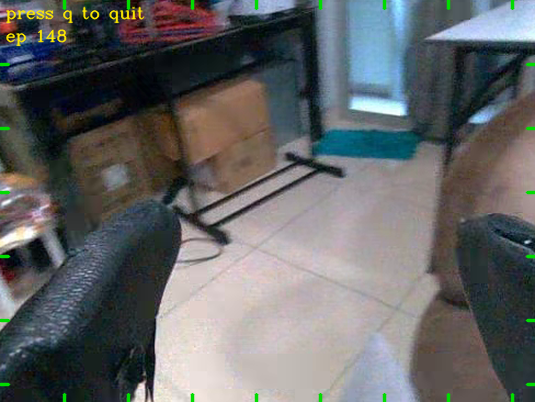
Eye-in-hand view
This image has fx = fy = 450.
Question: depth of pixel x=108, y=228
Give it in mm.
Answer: 82 mm

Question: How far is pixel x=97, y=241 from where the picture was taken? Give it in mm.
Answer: 77 mm

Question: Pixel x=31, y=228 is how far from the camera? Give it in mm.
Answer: 1382 mm

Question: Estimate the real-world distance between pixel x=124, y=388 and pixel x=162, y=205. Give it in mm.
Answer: 37 mm

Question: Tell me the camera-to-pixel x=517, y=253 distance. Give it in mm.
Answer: 78 mm

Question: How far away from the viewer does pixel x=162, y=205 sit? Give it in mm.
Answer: 95 mm

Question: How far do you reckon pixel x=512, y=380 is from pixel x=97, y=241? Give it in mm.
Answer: 78 mm

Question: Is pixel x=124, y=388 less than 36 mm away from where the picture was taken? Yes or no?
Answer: No

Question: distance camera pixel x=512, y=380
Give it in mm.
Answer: 81 mm

